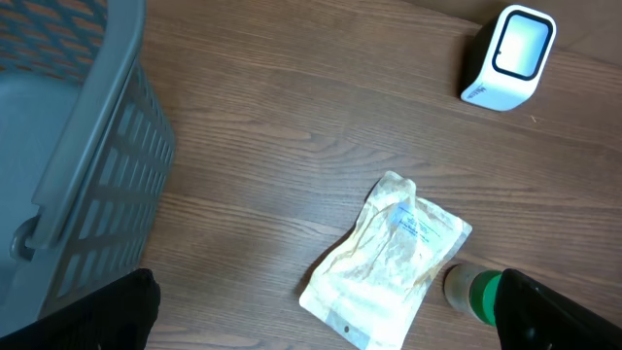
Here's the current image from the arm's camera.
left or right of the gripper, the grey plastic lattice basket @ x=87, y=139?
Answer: Left
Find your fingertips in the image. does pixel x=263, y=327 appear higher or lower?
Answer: Lower
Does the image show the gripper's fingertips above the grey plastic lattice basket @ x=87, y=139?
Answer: Nope
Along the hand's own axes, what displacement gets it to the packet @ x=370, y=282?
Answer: 0.076 meters right, 0.235 meters down, 0.240 meters forward
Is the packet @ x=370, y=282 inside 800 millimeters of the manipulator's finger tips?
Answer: Yep
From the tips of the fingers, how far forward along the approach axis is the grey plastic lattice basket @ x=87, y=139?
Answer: About 0.081 meters
